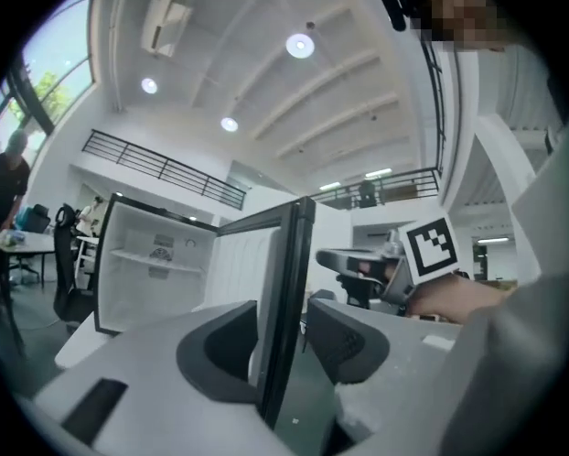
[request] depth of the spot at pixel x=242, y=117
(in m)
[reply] Around 4.44 meters.
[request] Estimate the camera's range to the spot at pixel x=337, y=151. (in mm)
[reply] Around 5255 millimeters.
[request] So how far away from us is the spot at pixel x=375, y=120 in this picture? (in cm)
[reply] Around 354 centimeters.
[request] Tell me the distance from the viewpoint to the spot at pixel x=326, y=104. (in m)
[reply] Around 3.68 meters.
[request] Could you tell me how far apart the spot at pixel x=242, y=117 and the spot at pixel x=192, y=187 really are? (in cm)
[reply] Around 329 centimeters.
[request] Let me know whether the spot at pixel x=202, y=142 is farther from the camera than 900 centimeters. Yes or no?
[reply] No.
